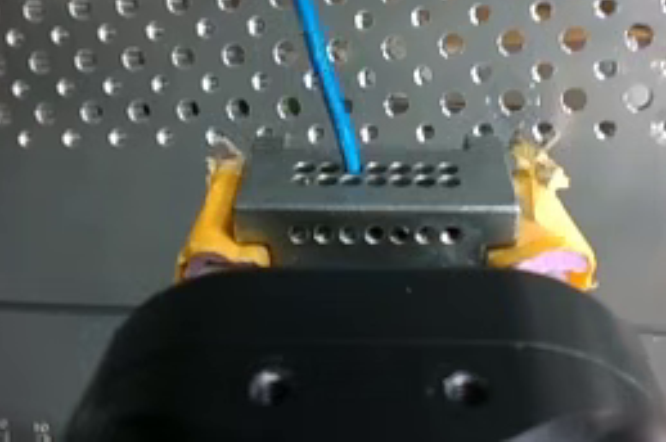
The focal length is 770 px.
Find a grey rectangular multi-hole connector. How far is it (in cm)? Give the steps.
Position in the image: (423, 212)
Edge pixels: (234, 206), (515, 202)
Apparent size = √((515 − 234)² + (206 − 202)²) = 281 px
True size ≈ 4.3 cm
Depth = focal length × true size / apparent size = 770 × 4.3 / 281 = 11.8 cm
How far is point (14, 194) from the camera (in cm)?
31.1
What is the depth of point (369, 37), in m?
0.27
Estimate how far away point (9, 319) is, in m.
0.32
